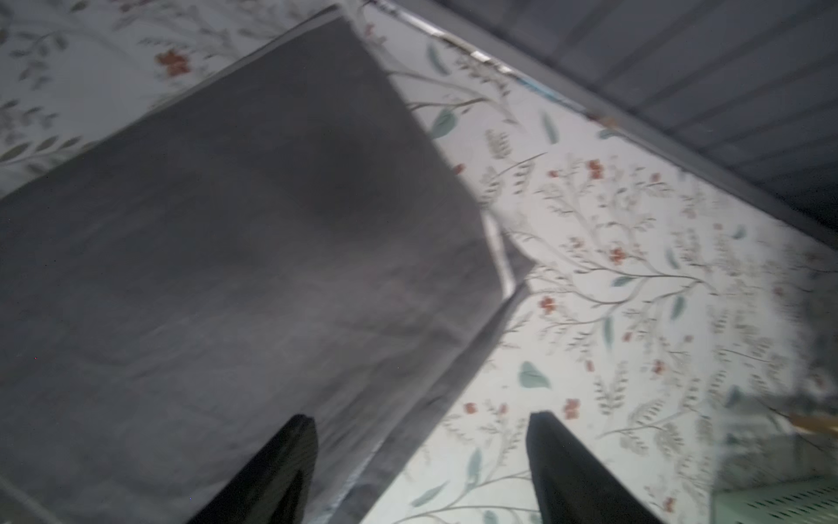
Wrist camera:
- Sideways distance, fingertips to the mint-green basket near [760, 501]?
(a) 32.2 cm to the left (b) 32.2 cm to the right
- (b) 32.2 cm to the right
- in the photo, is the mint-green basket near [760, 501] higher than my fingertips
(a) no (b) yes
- (a) no
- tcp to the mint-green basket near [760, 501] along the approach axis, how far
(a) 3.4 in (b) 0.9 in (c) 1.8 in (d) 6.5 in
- (a) 3.4 in
